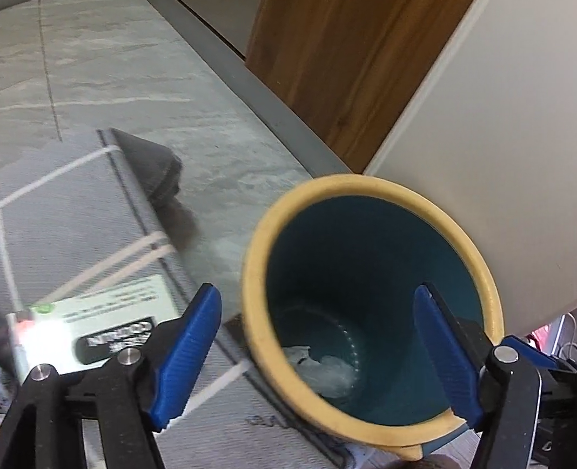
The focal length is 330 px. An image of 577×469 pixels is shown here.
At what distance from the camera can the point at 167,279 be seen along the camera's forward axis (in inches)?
9.88

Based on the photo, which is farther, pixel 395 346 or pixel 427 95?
pixel 395 346

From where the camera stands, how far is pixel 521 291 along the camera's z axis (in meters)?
0.31

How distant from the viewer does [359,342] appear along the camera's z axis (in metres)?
0.50

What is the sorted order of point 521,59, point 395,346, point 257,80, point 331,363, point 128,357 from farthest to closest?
point 257,80 > point 331,363 > point 395,346 > point 521,59 > point 128,357

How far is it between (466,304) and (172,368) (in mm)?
331

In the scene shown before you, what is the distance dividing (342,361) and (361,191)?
11.23 inches

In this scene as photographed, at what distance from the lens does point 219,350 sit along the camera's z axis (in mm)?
232

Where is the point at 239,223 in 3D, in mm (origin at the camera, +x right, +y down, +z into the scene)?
(-86, -18, 584)

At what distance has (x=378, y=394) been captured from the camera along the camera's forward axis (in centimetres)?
40.4

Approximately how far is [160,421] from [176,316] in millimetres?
165

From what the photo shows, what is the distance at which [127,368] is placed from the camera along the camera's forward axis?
0.07 meters

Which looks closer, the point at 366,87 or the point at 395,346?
the point at 395,346

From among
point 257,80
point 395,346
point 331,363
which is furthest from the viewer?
point 257,80

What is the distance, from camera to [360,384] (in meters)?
0.46

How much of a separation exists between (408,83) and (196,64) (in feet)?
2.07

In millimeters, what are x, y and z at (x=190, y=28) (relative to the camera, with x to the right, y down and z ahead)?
(-305, -598, 818)

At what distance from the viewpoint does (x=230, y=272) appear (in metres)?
0.53

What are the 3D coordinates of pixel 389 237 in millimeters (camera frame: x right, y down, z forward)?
(117, 4, 375)

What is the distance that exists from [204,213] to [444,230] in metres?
0.40

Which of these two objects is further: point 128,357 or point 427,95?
point 427,95

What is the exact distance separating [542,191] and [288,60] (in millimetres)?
509

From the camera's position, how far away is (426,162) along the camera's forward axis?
350mm
